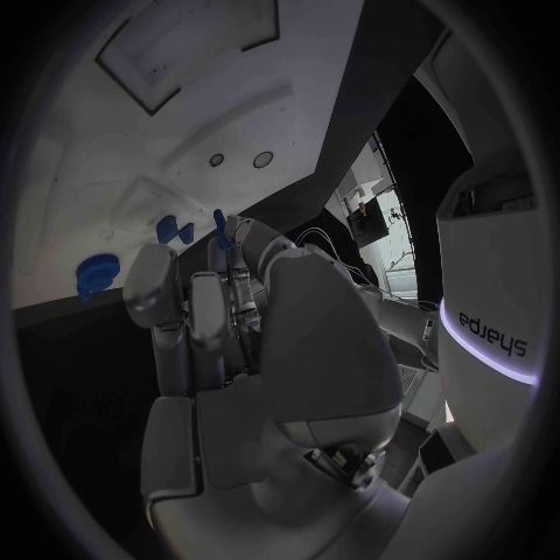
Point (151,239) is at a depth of 15.8 cm.
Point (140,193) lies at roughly 9.4 cm from the camera.
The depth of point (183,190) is 12.6 cm.
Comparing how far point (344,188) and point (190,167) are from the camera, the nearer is point (190,167).
